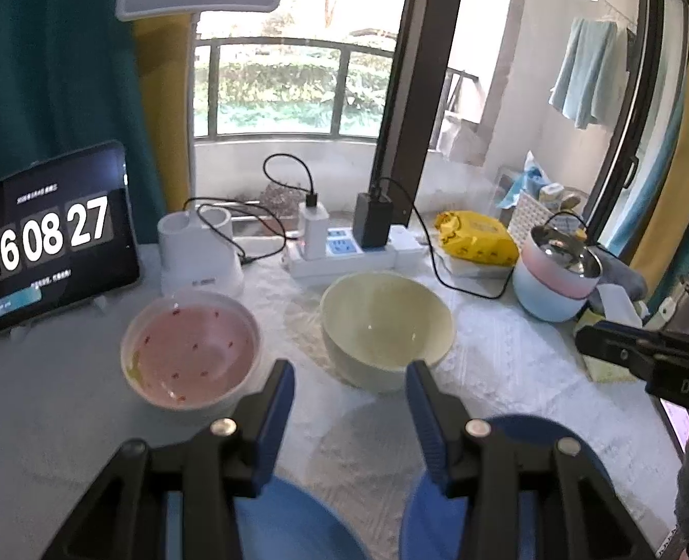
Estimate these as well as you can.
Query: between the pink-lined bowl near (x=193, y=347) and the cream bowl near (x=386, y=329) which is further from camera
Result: the cream bowl
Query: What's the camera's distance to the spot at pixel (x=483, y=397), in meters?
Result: around 0.283m
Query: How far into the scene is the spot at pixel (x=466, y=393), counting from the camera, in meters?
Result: around 0.286m
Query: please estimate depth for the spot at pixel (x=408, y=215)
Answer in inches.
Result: around 23.3in
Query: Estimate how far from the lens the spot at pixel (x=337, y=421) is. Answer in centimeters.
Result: around 25.0cm
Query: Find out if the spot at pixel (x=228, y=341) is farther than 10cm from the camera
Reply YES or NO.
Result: YES
